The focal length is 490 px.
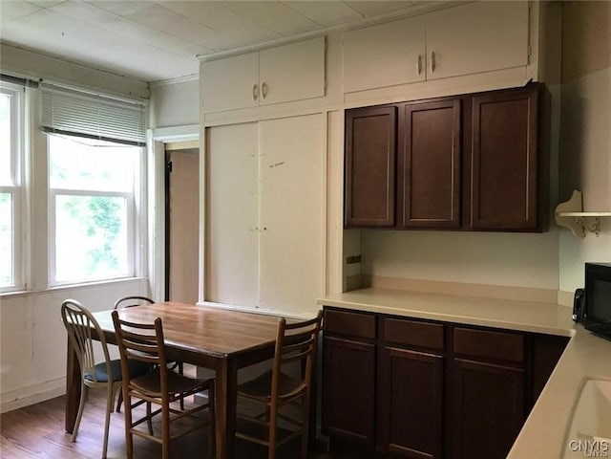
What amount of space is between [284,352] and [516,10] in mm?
2130

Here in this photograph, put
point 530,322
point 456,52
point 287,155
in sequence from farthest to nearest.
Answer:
point 287,155
point 456,52
point 530,322

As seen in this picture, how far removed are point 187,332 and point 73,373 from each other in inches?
38.9

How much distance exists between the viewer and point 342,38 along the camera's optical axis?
120 inches

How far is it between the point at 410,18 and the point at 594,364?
206 centimetres

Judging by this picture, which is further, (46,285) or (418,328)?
(46,285)

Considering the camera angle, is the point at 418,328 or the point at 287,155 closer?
the point at 418,328

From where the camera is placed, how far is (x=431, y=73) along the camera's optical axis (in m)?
2.76

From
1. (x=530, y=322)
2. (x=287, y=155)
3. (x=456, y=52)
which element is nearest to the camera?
(x=530, y=322)

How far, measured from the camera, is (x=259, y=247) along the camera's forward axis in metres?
3.45

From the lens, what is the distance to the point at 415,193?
279 cm

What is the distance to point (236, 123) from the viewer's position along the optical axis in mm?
3537

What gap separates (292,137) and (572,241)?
5.87ft

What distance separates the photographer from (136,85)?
445 centimetres

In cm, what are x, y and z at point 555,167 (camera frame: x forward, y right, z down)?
(273, 140, -35)

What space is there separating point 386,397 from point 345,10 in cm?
220

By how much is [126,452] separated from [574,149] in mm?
3061

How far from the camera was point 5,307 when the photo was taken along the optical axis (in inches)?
139

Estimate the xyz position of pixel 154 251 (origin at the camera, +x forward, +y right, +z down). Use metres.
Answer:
(4.54, -1.41, 0.20)

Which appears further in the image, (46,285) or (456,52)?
(46,285)

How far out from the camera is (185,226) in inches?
186

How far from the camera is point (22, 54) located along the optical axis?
3.62 metres

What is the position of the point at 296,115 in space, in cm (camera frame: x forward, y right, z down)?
(323, -6, -76)
